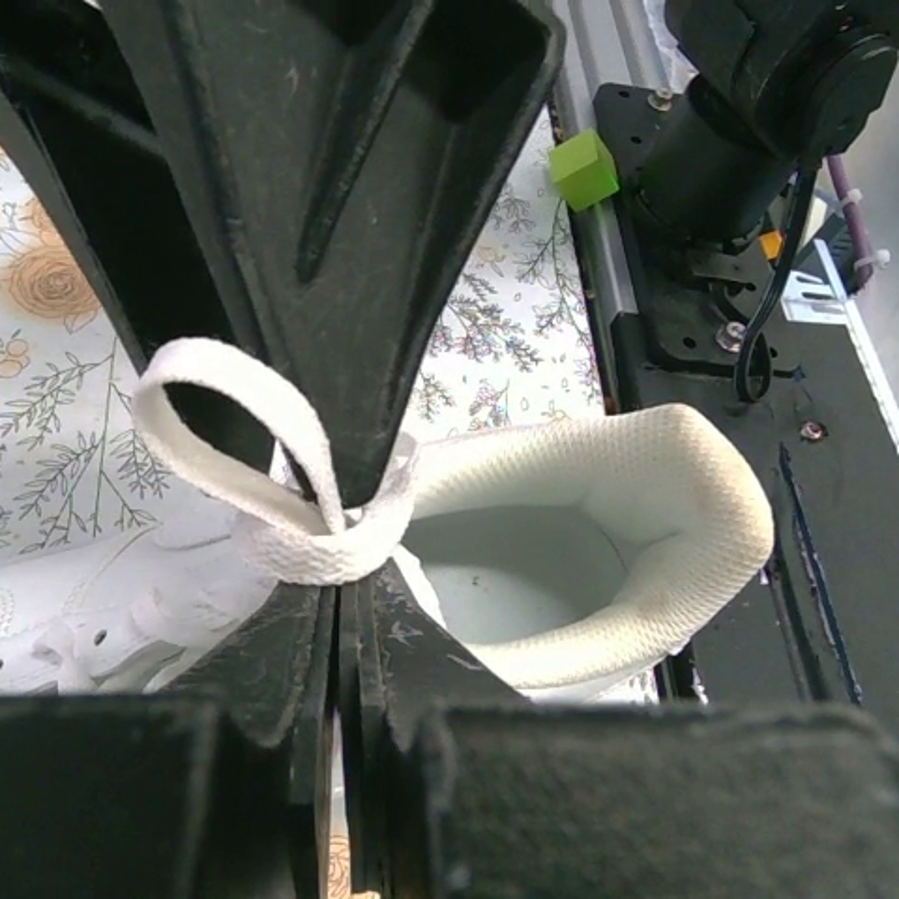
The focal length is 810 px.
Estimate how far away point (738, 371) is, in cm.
34.9
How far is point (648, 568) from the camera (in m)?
0.200
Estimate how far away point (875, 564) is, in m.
0.321
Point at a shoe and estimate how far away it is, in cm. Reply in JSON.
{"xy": [85, 618], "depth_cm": 18.9}
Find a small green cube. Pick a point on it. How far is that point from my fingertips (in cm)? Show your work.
Where the fingertips would meet: pixel (349, 559), depth ≈ 14.9 cm
Small green cube: pixel (581, 158), depth ≈ 40.5 cm
Forward = object depth - fingertip depth = 40.5 - 14.9 = 25.6 cm
Right of the fingertips ≈ 11.3 cm
Down from the fingertips ≈ -17.0 cm
Straight-line distance = sqrt(forward^2 + right^2 + down^2) = sqrt(25.6^2 + 11.3^2 + (-17.0)^2) = 32.7 cm
